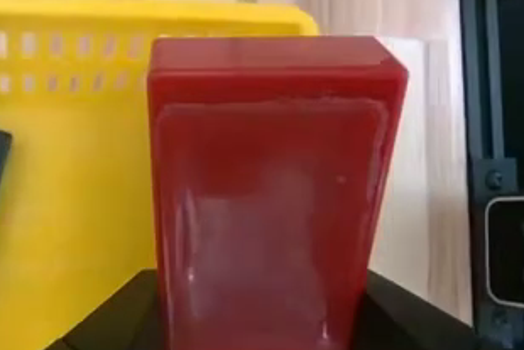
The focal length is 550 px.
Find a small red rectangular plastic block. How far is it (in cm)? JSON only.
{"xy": [274, 109], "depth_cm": 7.7}
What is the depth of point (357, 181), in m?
0.083
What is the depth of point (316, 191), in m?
0.084
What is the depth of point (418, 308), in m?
0.085
